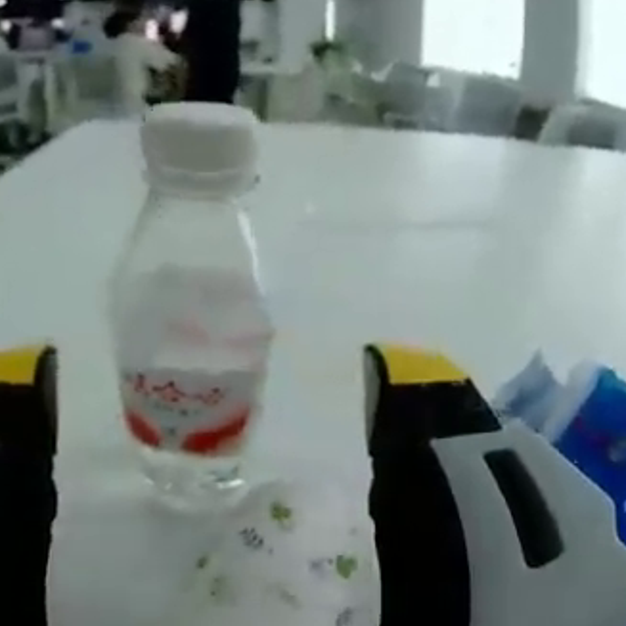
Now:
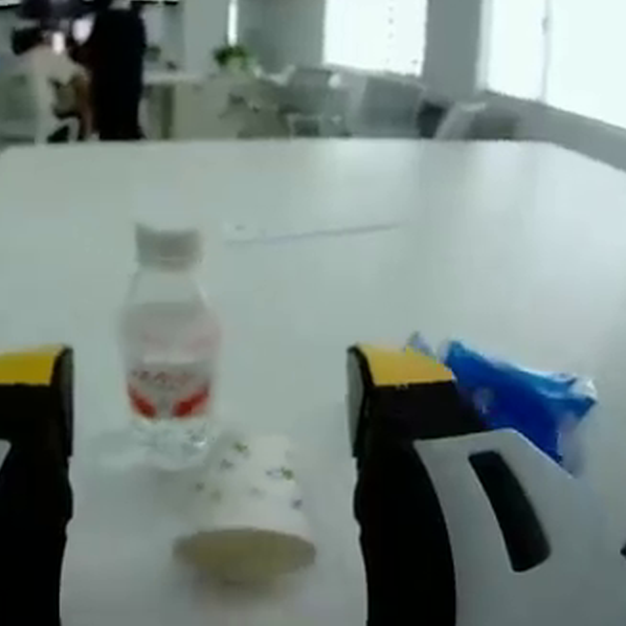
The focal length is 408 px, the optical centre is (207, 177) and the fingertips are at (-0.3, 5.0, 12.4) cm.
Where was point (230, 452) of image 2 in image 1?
[264, 517]
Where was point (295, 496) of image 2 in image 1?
[346, 605]
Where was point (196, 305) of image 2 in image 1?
[242, 278]
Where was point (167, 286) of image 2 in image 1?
[198, 236]
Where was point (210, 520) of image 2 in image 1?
out of view
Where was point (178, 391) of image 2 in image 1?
[198, 417]
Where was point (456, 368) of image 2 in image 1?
[602, 403]
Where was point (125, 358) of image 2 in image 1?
[116, 357]
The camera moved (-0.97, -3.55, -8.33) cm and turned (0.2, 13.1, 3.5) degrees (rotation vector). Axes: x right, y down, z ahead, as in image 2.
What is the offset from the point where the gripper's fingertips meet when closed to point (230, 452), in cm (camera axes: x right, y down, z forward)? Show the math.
In image 1: (264, 517)
Lens distortion: too large to triangulate
Estimated depth: about 18.6 cm
Right of the camera: about 1.3 cm
Down from the camera: about 15.1 cm
From the fingertips = (right, down, depth) - fingertips = (1.3, 15.1, 18.6) - (-0.3, 5.0, 12.4) = (1.6, 10.1, 6.2) cm
Between the fingers? no
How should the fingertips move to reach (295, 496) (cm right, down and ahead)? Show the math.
In image 1: (346, 605)
Lens distortion: too large to triangulate
Estimated depth: about 15.4 cm
Right of the camera: about 4.4 cm
Down from the camera: about 16.0 cm
From the fingertips = (right, down, depth) - fingertips = (4.4, 16.0, 15.4) - (-0.3, 5.0, 12.4) = (4.7, 11.0, 3.0) cm
Between the fingers? no
